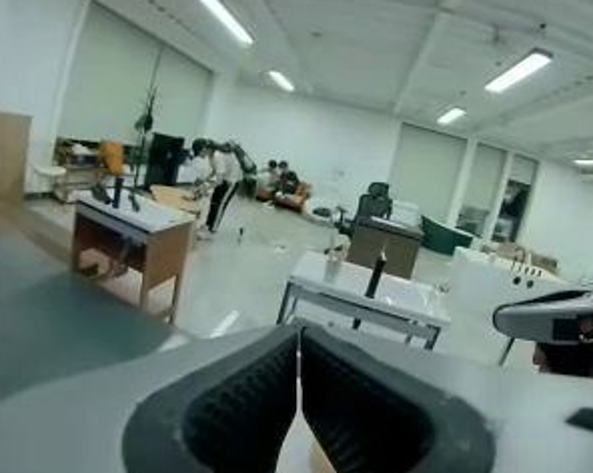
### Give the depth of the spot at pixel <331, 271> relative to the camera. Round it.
1.3 m

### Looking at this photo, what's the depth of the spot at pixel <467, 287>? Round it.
3.5 m

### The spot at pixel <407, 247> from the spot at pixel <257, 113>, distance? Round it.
3.5 m

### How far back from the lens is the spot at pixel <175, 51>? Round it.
4.3 m

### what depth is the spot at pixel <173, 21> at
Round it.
3.8 m

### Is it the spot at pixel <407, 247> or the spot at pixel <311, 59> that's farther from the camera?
The spot at pixel <311, 59>

